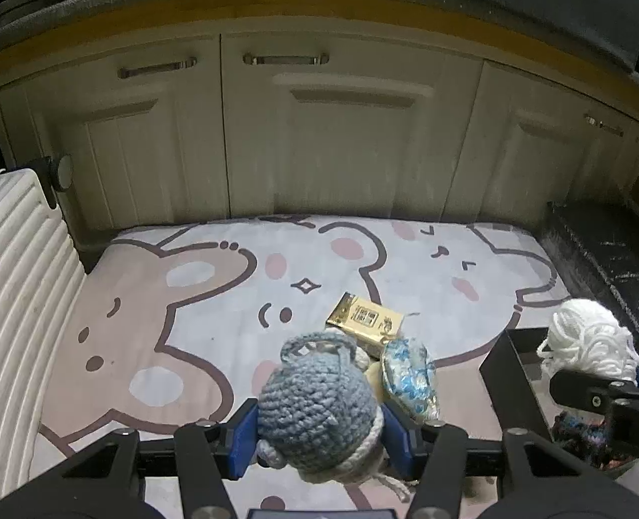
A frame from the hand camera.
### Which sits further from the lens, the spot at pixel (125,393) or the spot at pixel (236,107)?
spot at pixel (236,107)

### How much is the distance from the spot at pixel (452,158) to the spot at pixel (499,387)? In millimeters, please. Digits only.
362

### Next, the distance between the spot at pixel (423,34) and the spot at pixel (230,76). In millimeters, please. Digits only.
253

